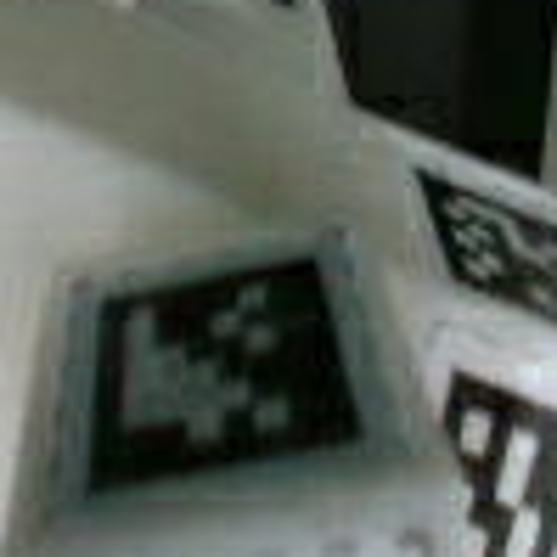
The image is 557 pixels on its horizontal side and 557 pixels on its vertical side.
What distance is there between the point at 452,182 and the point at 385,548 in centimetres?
5.6

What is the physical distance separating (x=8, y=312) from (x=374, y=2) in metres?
0.110

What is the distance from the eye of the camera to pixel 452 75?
0.187 m

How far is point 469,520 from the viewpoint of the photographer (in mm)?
101

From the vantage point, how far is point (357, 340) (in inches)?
2.87

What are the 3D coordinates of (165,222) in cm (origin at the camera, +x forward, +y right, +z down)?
(8.9, -1.1, -0.3)

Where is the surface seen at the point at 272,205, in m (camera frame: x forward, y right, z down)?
(0.093, -0.001, -0.004)

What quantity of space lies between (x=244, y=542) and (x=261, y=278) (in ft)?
0.067

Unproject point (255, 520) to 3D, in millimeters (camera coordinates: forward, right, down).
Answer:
(61, -2, 9)

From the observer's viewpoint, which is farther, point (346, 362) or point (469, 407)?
point (469, 407)

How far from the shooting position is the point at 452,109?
0.620ft

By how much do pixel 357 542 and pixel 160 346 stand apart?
0.82 inches

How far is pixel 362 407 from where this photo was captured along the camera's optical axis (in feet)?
0.221

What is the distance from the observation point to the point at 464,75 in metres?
0.188

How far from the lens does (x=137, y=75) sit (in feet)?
0.320

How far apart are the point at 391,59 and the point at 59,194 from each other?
111mm

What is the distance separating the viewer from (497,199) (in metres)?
0.115

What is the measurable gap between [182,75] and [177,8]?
0.026 metres

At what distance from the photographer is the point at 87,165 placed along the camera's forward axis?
0.086 metres

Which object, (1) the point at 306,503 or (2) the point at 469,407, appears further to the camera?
(2) the point at 469,407
